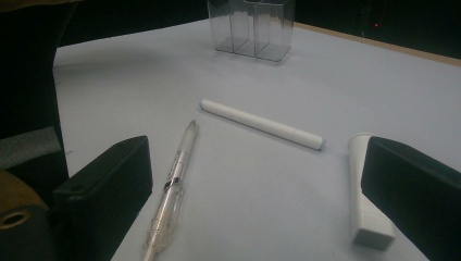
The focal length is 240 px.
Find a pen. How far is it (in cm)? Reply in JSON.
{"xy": [162, 225], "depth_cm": 16.0}
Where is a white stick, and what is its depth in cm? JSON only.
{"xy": [311, 140], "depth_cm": 21.5}
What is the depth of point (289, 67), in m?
0.372
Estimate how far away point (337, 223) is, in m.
0.161
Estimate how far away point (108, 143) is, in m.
0.240
